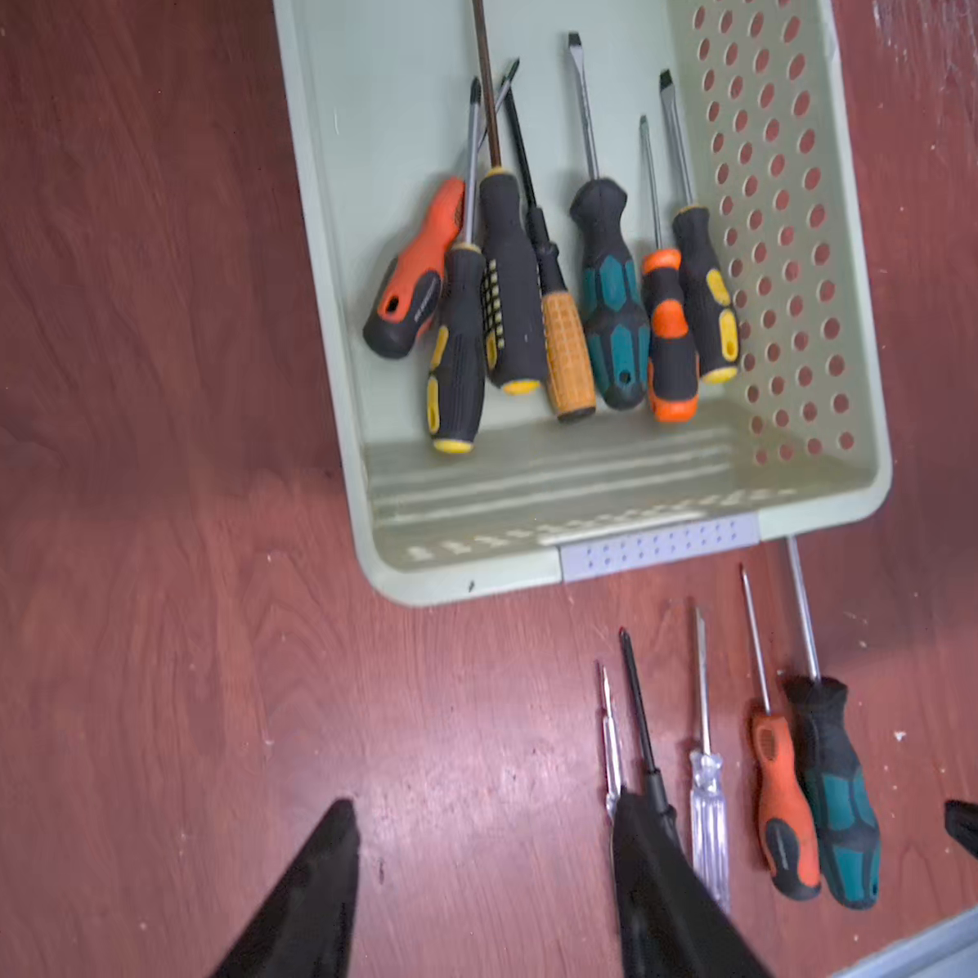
(1) Side of the long-shafted screwdriver @ (827, 758) with respect to the end effector: left or right?
Solution: Right
(2) Lateral offset, tool tip to the black-and-yellow screwdriver @ (456, 383)?
Solution: Left 1.6 cm
(3) How big is the gap between the gripper tips and the orange handle @ (789, 843)?
Solution: 25.8 cm
